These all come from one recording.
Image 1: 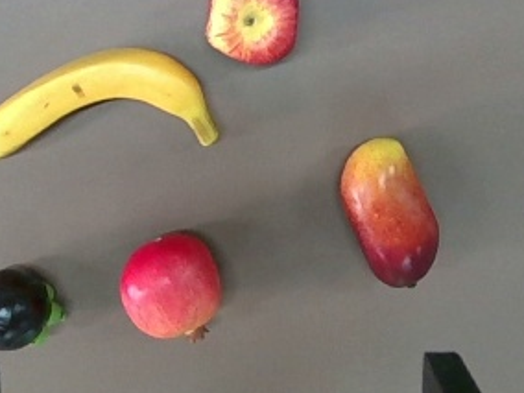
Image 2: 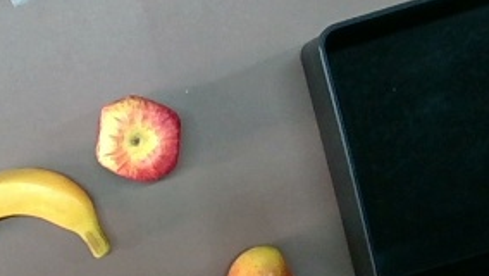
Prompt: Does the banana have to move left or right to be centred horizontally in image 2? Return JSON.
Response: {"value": "right"}

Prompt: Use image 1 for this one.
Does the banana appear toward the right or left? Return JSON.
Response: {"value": "left"}

